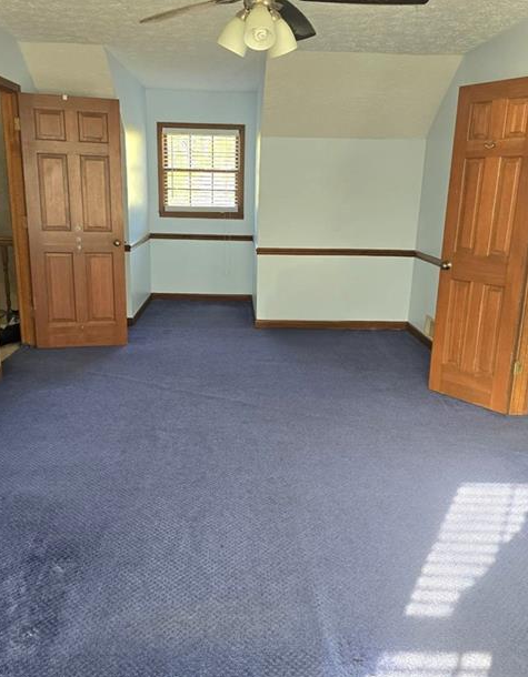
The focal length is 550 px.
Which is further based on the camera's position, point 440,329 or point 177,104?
point 177,104

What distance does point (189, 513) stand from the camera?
8.07 ft

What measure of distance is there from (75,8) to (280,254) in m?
2.75

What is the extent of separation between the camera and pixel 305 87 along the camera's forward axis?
183 inches

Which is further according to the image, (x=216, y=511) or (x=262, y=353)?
(x=262, y=353)

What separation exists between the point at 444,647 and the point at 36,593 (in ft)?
4.61

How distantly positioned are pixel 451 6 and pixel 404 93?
1595 millimetres

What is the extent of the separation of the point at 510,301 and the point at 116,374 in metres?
2.80

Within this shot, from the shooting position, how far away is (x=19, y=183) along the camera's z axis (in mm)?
4519

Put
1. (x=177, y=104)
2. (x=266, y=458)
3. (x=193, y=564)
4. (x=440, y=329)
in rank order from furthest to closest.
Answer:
(x=177, y=104)
(x=440, y=329)
(x=266, y=458)
(x=193, y=564)

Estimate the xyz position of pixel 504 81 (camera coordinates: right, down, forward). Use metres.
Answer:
(1.44, -1.55, 3.34)

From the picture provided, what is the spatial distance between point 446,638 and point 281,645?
55 centimetres

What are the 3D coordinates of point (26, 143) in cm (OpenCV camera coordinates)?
(-189, -155, 435)

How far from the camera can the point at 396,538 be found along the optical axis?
2.33 metres

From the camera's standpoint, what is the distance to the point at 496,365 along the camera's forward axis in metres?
3.61

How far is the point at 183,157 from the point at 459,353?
13.9 ft

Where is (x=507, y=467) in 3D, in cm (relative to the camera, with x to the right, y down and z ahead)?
(128, 68, 294)

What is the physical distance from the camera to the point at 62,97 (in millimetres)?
4312

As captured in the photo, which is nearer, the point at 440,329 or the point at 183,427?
the point at 183,427

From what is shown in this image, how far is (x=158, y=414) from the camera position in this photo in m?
3.49

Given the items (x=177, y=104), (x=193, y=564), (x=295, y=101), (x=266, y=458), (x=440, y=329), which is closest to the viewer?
(x=193, y=564)

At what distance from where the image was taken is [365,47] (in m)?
4.14

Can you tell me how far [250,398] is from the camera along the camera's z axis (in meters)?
3.79
